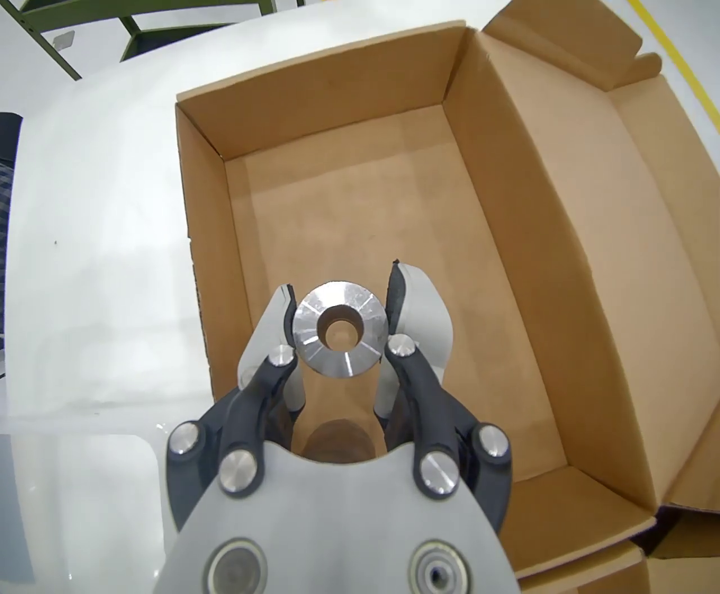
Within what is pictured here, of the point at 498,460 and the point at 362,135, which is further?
the point at 362,135

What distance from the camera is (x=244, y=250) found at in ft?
0.714

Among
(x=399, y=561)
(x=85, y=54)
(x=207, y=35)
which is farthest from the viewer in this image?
(x=85, y=54)

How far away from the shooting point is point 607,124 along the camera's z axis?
21.5 cm

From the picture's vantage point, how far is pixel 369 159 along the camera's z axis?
8.83 inches

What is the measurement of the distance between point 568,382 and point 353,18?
1.222 feet

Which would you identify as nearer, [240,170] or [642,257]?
[642,257]

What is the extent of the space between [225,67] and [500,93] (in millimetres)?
260

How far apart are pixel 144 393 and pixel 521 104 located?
339 mm

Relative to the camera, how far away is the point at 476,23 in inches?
9.74

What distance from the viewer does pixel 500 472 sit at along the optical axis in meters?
0.062

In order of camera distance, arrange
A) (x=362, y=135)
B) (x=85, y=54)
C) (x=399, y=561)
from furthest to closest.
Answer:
(x=85, y=54), (x=362, y=135), (x=399, y=561)

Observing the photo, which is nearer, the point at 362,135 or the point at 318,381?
the point at 318,381

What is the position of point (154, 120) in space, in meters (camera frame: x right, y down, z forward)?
(-0.197, -0.163, 0.251)

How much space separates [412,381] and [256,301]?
0.162 meters

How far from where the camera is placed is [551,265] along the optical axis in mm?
158

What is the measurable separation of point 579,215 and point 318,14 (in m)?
0.315

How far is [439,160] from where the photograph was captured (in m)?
0.221

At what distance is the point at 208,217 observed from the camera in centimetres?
18.0

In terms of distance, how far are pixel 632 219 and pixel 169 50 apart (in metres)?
0.452

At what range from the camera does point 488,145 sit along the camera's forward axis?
185 mm

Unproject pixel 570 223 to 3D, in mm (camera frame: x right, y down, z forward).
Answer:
(117, -34, 141)

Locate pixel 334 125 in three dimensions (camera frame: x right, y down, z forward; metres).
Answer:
(-0.018, -0.137, 0.227)
